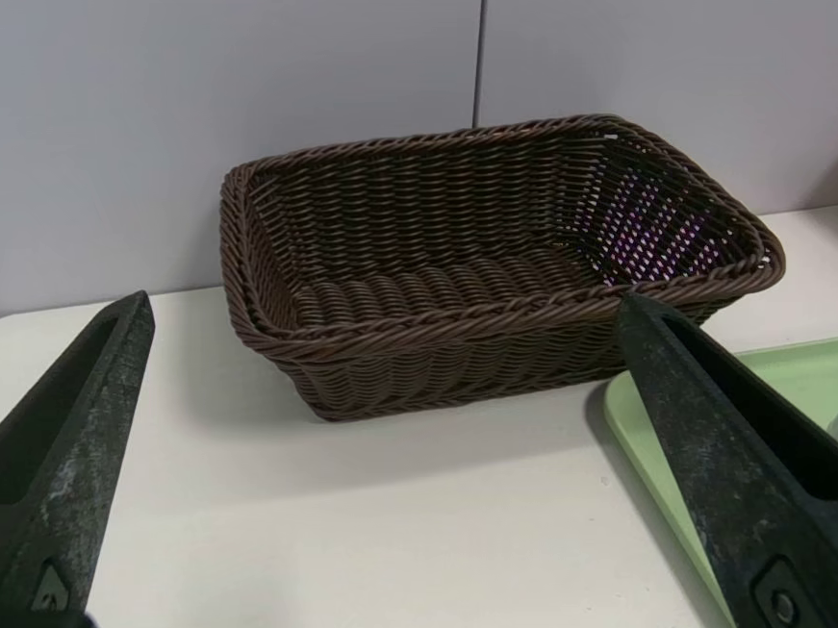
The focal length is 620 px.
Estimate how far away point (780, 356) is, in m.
0.381
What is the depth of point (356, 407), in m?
0.370
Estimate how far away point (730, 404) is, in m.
0.087
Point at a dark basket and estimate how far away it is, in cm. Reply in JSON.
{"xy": [438, 255], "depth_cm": 48.0}
